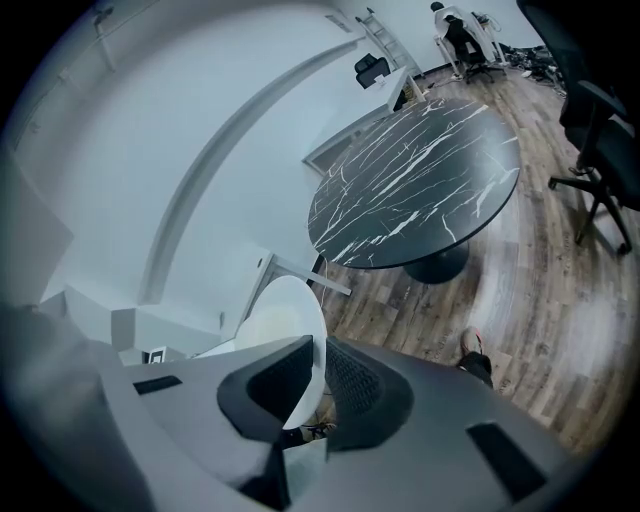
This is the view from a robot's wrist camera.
Along the viewing direction, how far away is the point at (380, 272)? [millimetres] 1117 millimetres.
Which one is less deep in the scene, the point at (341, 249) or the point at (231, 188)? The point at (341, 249).
how far away is the point at (426, 239) from the camera in this shot
[millimetres] 254 millimetres.
